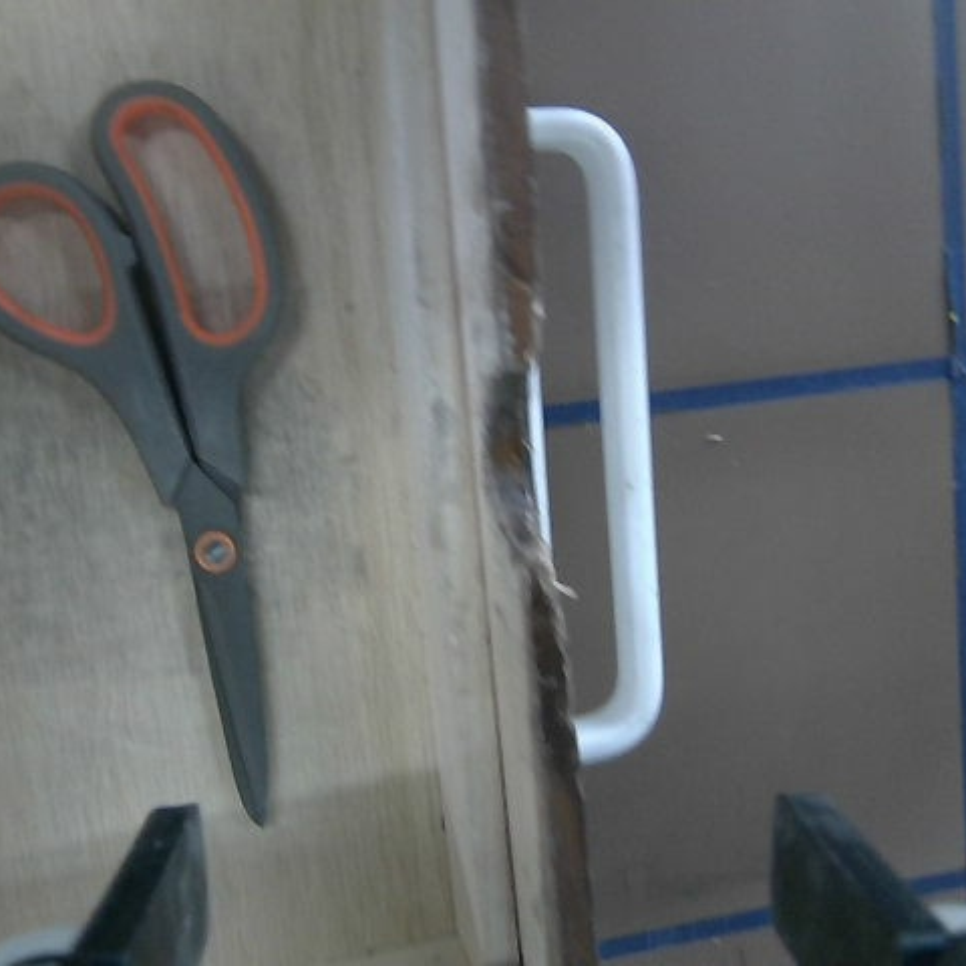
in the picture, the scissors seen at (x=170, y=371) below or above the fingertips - Above.
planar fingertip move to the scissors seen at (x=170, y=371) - 3 inches left, 3 inches up.
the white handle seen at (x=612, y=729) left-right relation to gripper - Right.
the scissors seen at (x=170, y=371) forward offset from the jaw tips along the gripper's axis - 3 inches.
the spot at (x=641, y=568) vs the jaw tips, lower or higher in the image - Higher.
